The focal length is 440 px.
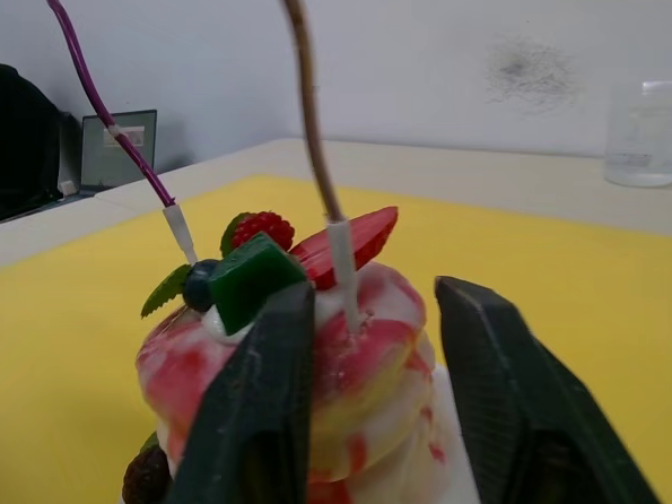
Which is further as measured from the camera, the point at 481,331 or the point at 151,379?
the point at 151,379

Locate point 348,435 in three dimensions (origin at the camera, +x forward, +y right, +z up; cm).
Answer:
(10.3, 0.3, -4.2)

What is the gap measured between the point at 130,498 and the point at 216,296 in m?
0.070

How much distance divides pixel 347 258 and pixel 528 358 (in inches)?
1.80

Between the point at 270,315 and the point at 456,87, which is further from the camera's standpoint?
the point at 456,87

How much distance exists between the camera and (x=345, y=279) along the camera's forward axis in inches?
4.08

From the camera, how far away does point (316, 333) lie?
0.102 metres

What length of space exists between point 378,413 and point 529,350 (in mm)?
47

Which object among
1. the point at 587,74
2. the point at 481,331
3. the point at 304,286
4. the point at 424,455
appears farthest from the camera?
the point at 587,74

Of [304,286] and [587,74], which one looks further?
[587,74]

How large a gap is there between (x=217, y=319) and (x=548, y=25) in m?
0.573

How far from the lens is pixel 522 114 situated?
0.577 meters

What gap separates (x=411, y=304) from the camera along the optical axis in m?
0.118

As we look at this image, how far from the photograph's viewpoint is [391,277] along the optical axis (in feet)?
0.403

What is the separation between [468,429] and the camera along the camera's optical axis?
84 mm

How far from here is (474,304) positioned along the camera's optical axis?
0.084 metres

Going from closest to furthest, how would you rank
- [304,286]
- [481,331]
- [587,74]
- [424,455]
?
[481,331] → [304,286] → [424,455] → [587,74]

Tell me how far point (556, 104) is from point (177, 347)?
1.887ft

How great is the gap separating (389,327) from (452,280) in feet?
0.062

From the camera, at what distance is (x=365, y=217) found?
11.7 centimetres

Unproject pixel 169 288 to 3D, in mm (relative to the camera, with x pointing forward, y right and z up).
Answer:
(126, -47, -10)

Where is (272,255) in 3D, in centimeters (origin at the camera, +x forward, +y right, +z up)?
(10.2, -1.5, -0.1)

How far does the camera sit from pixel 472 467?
0.080 m
